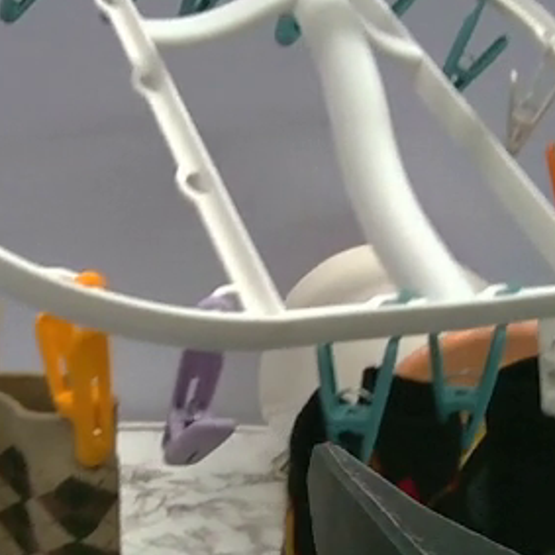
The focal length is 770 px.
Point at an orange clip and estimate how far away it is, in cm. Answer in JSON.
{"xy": [75, 353], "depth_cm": 26.0}
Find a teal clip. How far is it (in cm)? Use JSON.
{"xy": [14, 2], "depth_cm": 59.9}
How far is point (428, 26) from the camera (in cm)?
67.2
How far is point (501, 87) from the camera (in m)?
0.69
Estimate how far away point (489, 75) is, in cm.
68.4
